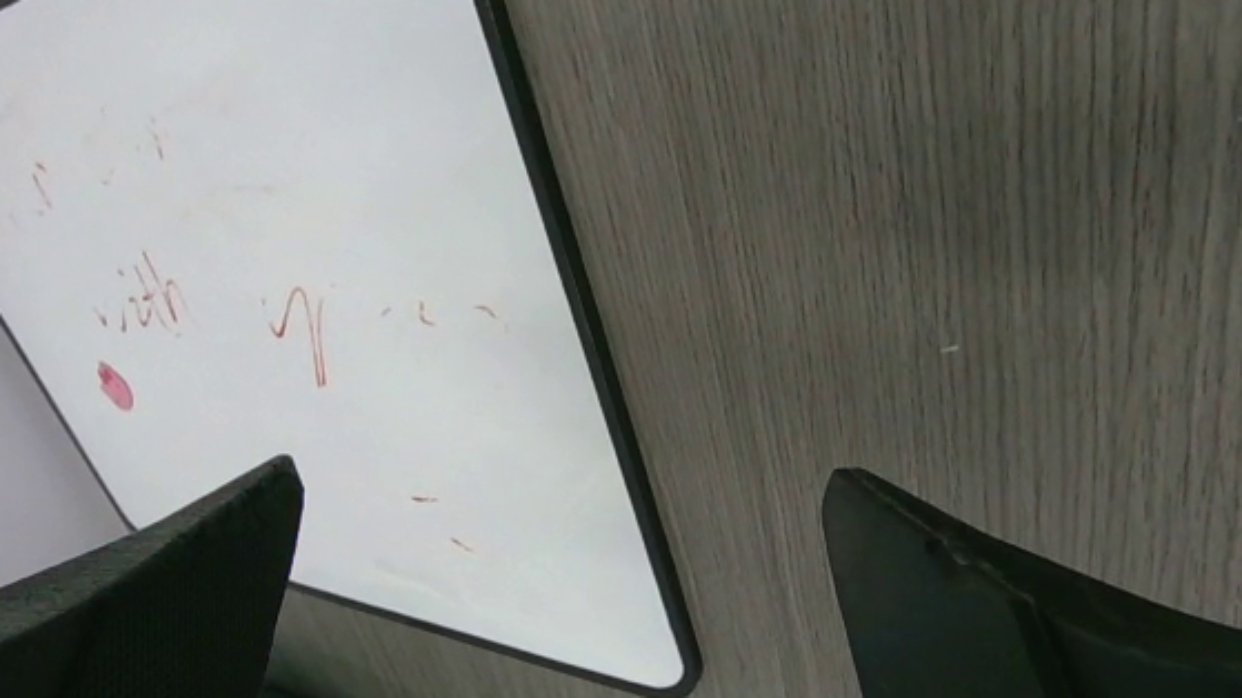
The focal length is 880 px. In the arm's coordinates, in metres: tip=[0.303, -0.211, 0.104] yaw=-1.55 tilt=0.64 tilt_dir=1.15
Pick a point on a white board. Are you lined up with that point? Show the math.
White board: pixel (221, 167)
Where the gripper would land if lowered straight down: (780, 264)
Error right in the image ≈ -0.204 m
Error up in the image ≈ -0.021 m (as if seen from straight overhead; perspective puts the point's pixel above the landing spot)
Image right, in the arm's axes = (cos(yaw), sin(yaw)) = (cos(-1.55), sin(-1.55)) = (0.021, -1.000)
Image up, in the arm's axes = (-sin(yaw), cos(yaw)) = (1.000, 0.021)
Move = error right × image right + error up × image up = -0.204 × (0.021, -1.000) + (-0.021) × (1.000, 0.021) = (-0.025, 0.204) m
Target = tip + move = (0.303, -0.211) + (-0.025, 0.204) = (0.278, -0.007) m
Distance to move = √((-0.025)² + 0.204²) = 0.206 m
Lined up (within 0.02 m)? 0.206 ≥ 0.02, so no
